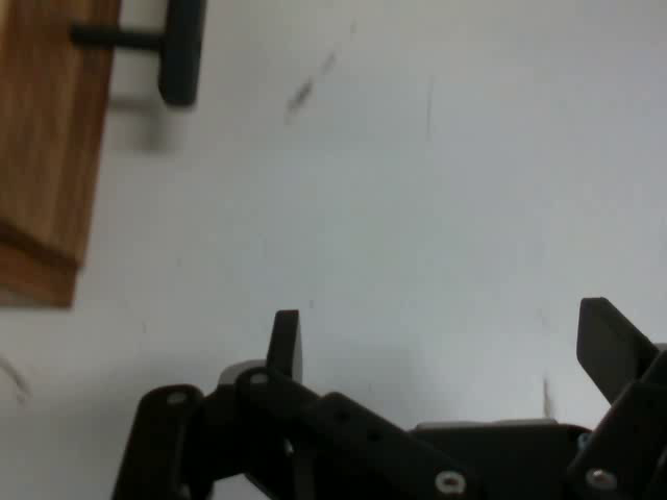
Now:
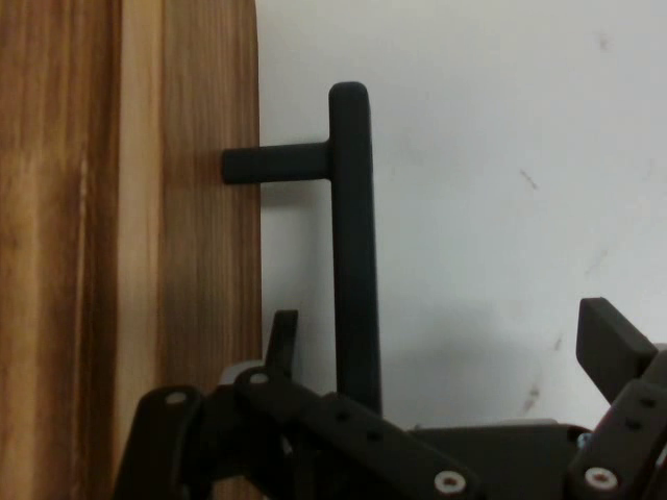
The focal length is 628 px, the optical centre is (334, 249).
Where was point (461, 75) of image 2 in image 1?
out of view
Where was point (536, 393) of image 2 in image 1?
[333, 57]
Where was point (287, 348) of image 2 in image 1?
on the gripper
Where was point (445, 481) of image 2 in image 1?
on the gripper
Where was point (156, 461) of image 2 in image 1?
on the gripper
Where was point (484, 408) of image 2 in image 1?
[295, 63]
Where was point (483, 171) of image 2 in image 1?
out of view
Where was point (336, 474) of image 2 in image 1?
on the gripper
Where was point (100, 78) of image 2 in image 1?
out of view
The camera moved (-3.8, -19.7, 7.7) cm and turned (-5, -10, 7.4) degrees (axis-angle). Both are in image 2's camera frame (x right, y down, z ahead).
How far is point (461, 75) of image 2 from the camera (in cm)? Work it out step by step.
Same point in image 1: out of view, so can't triangulate
Estimated depth ≈ 28.4 cm
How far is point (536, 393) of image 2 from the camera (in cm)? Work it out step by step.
Same point in image 1: (333, 57)
Lens distortion: small
With the camera's turn undone = (333, 57) rotated by (5, 10, -7.4) degrees = (415, -13)
Shift in y = -13 - 393 = -406 px
Pixels from centre = -13 - 249 = -262 px
Depth = (focal length · move down - pixels from centre · move ahead) / shift = (628 · (-19.7) - (-262) · 7.7) / (-406) = (-12371.6 - (-2017.4)) / (-406) = -10354.2 / (-406) = 25.5 cm
